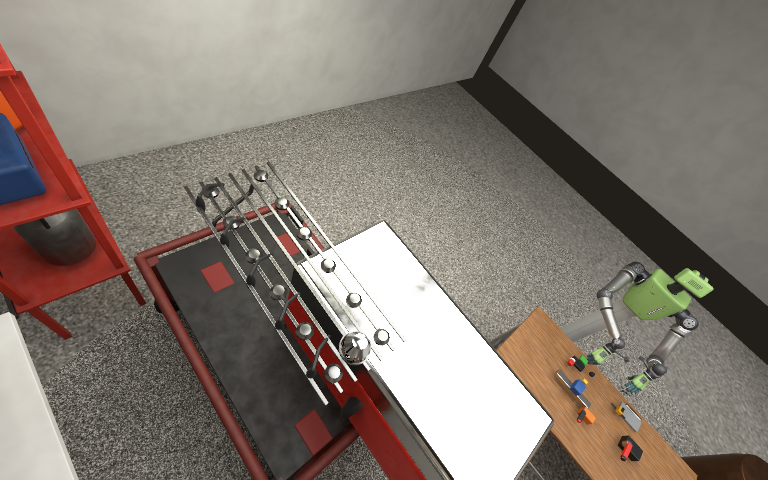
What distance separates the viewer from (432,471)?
1279mm

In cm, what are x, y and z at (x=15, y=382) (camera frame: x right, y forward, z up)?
(-151.4, 140.6, -58.5)

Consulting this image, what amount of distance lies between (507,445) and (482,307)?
84.34 inches

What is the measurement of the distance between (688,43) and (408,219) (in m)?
4.516

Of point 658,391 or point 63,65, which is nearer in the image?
point 63,65

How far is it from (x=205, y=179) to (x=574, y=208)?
4696 mm

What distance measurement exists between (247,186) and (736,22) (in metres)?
6.072

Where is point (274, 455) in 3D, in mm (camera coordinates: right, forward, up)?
(-532, 1662, -1046)

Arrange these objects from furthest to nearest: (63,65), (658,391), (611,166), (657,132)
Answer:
(611,166) → (657,132) → (658,391) → (63,65)

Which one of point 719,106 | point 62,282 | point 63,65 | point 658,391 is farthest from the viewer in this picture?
point 719,106

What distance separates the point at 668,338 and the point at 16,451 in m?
3.528

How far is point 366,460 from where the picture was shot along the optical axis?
2395 mm

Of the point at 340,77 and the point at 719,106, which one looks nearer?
the point at 340,77

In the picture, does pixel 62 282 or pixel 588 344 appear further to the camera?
pixel 588 344

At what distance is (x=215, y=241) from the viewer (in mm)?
2174

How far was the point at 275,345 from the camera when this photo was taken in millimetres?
1941

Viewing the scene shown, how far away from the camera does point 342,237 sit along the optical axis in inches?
132.78

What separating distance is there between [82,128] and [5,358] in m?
2.065

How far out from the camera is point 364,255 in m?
1.632

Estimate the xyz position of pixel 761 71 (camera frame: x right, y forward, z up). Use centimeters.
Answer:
(460.5, 417.6, 205.6)

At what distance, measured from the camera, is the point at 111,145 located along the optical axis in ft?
9.779

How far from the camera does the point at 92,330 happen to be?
2324 millimetres

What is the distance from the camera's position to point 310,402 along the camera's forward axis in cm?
183.6
